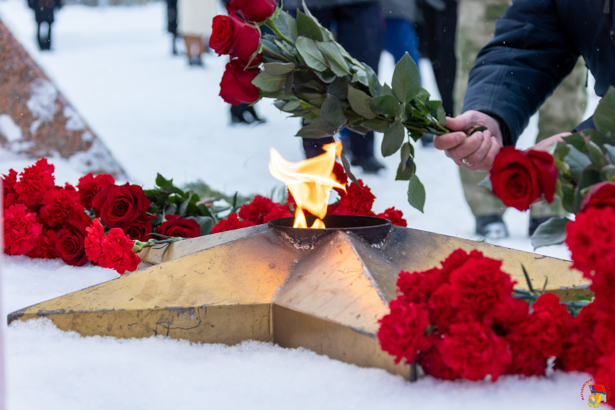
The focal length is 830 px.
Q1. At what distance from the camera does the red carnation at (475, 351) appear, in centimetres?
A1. approximately 77 centimetres

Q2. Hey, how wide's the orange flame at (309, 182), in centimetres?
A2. approximately 9 centimetres

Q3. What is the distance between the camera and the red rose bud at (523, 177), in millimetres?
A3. approximately 776 millimetres

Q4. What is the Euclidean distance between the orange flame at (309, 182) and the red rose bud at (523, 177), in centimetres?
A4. approximately 35 centimetres

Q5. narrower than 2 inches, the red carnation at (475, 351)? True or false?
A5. false

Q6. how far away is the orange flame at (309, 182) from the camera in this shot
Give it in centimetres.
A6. approximately 106 centimetres

